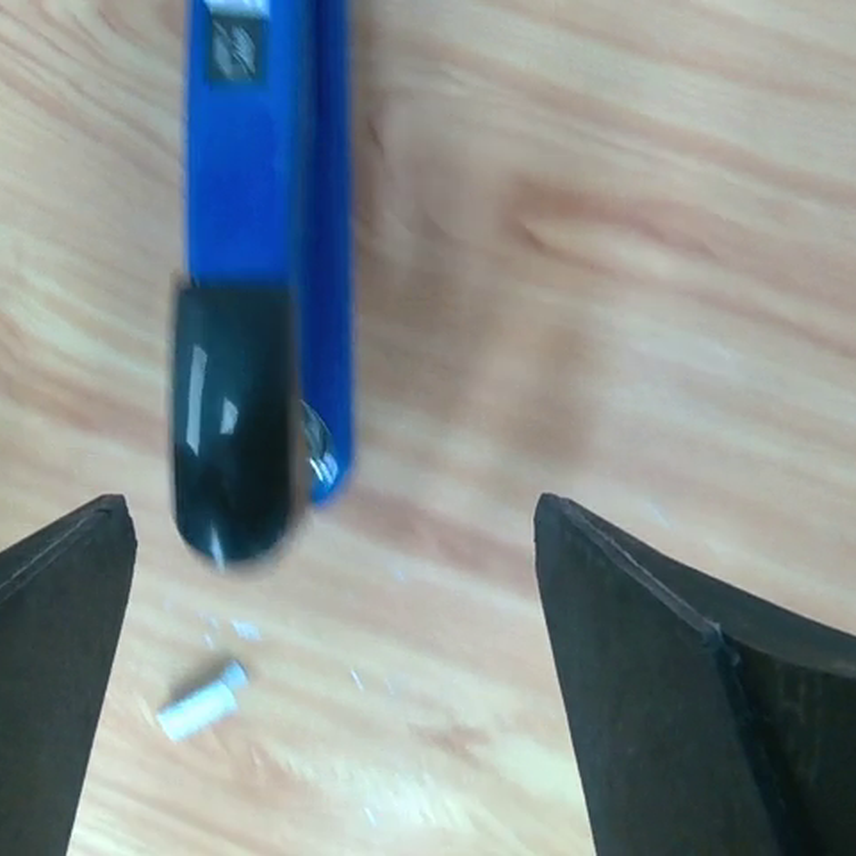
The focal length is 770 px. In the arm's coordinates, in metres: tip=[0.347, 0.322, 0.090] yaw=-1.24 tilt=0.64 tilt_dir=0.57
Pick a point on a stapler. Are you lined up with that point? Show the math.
Stapler: pixel (264, 393)
Going straight down, the gripper lands at: (347, 442)
Error right in the picture ≈ -0.011 m
Error up in the picture ≈ 0.021 m
Picture right, in the arm's axes = (cos(yaw), sin(yaw)) = (cos(-1.24), sin(-1.24)) = (0.325, -0.946)
Picture up, in the arm's axes = (-sin(yaw), cos(yaw)) = (0.946, 0.325)
Move = error right × picture right + error up × picture up = -0.011 × (0.325, -0.946) + 0.021 × (0.946, 0.325) = (0.016, 0.017) m
Goal = tip + move = (0.347, 0.322) + (0.016, 0.017) = (0.363, 0.339) m
Distance to move = √(0.016² + 0.017²) = 0.023 m
Lined up (within 0.02 m)? 0.023 ≥ 0.02, so no
